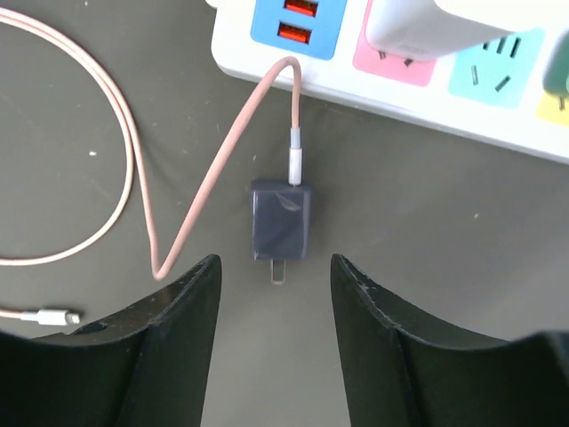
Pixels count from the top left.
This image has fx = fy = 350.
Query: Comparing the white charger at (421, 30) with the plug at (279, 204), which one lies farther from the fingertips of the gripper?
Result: the white charger
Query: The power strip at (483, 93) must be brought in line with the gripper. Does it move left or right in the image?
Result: left
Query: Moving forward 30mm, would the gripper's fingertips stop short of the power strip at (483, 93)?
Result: yep
